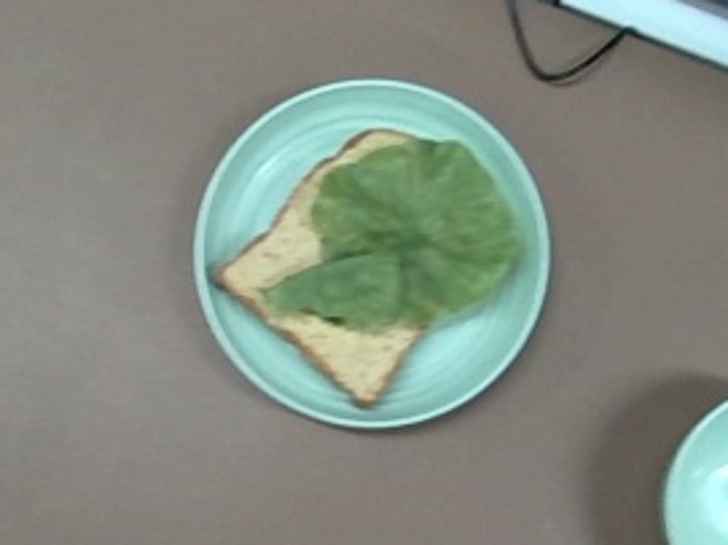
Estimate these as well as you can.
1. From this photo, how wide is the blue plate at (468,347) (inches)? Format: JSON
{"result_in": 8.0}
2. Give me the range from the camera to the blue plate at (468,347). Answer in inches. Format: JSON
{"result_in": 23.7}
